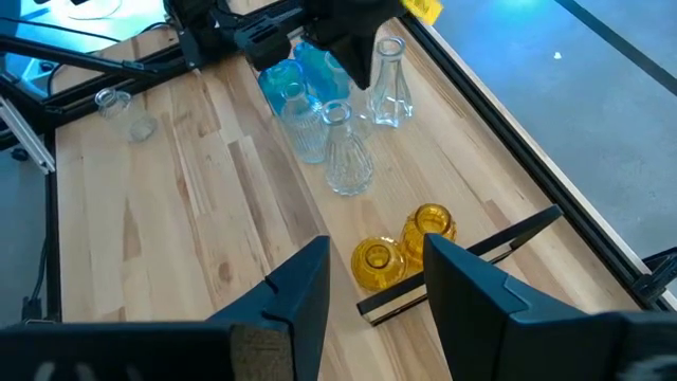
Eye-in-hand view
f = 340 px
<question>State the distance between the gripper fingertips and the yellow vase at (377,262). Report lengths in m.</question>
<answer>0.245 meters</answer>
